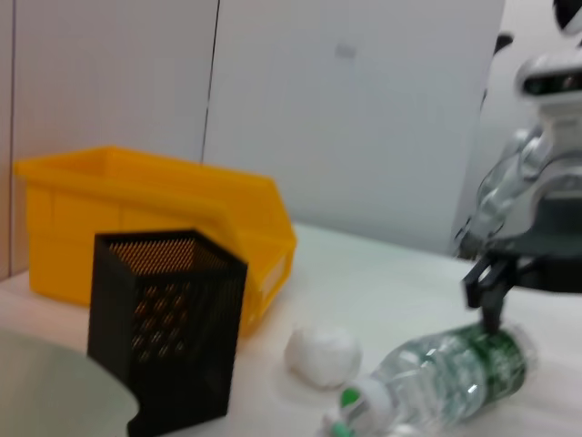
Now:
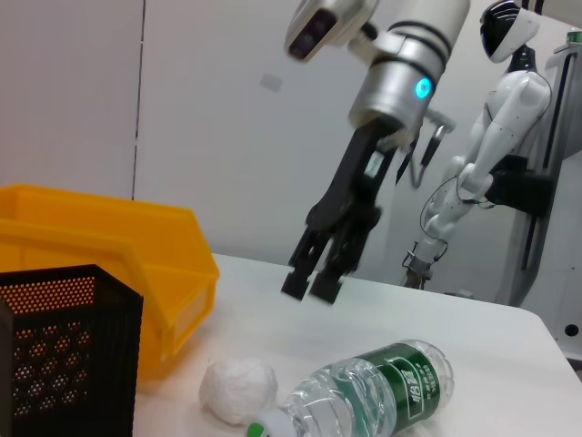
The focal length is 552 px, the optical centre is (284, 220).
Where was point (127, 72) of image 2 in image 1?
[204, 36]
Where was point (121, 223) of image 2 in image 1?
[205, 188]
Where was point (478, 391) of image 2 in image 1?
[555, 373]
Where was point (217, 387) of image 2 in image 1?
[305, 351]
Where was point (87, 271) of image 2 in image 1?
[189, 235]
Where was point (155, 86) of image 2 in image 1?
[230, 51]
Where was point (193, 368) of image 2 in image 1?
[273, 331]
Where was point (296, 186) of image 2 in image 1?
[366, 156]
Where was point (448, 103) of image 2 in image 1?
[514, 74]
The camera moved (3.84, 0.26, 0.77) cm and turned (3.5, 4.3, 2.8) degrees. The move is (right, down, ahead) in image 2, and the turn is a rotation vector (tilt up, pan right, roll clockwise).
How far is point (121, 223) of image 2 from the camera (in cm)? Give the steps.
Match in image 1: (205, 188)
Lens distortion: small
Without the rotation = (205, 188) rotated by (-3.5, -4.3, -2.8) degrees = (162, 227)
Parallax in x = 162 - 121 = 41 px
Pixels from centre = 162 - 284 = -122 px
Depth = (focal length * move right - pixels from centre * move ahead) / parallax = (552 * 3.84 - (-122) * 0.77) / 41 = (2119.68 - (-93.94)) / 41 = 2213.62 / 41 = 54.0 cm
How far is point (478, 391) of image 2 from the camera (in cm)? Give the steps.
Match in image 1: (555, 373)
Lens distortion: small
Without the rotation = (555, 373) rotated by (-3.5, -4.3, -2.8) degrees = (517, 392)
Parallax in x = 517 - 478 = 39 px
Pixels from centre = 517 - 284 = 233 px
Depth = (focal length * move right - pixels from centre * move ahead) / parallax = (552 * 3.84 - 233 * 0.77) / 39 = (2119.68 - 179.41) / 39 = 1940.27 / 39 = 49.8 cm
